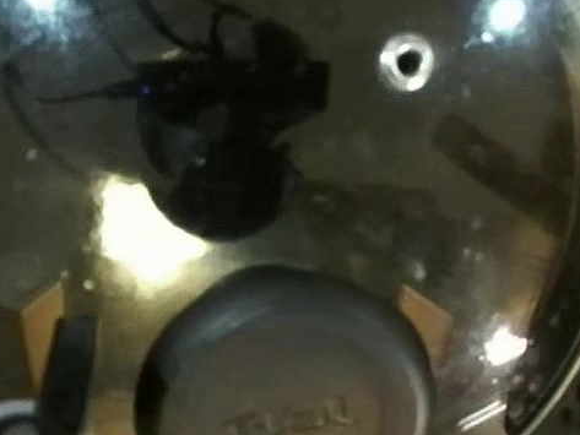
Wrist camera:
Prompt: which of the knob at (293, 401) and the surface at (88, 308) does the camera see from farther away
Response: the surface at (88, 308)

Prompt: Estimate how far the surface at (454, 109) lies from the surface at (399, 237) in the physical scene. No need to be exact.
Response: 0.04 m

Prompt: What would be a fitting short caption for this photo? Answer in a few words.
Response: Close-up of a glass pot lid

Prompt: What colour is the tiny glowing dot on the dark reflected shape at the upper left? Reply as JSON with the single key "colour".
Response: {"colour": "blue"}

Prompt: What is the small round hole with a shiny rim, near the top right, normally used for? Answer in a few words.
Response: Letting steam escape

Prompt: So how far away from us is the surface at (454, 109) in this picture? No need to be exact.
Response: 0.23 m

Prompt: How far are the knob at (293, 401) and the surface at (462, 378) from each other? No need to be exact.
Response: 0.10 m

